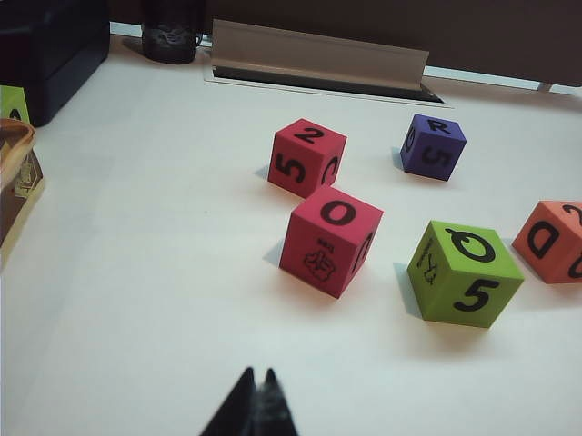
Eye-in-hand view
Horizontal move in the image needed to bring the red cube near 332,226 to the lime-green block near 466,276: right.
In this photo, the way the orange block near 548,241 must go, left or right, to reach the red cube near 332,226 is left.
